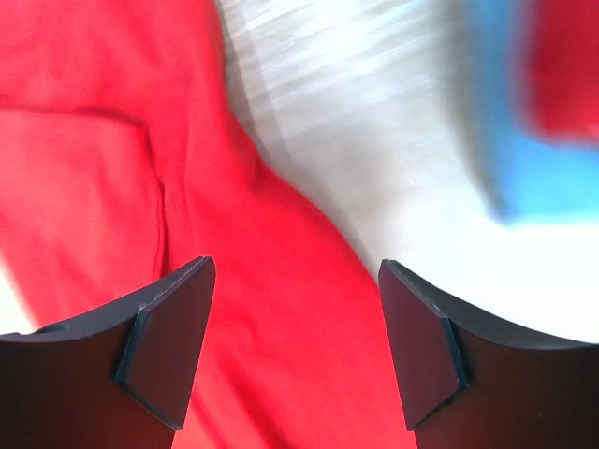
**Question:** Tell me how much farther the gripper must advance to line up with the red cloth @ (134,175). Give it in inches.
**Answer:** 3.5 in.

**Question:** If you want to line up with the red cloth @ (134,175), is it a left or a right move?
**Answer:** Left.

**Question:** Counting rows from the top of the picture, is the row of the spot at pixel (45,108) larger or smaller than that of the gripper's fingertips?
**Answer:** Smaller.

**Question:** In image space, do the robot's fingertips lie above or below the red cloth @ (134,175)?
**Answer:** Below.

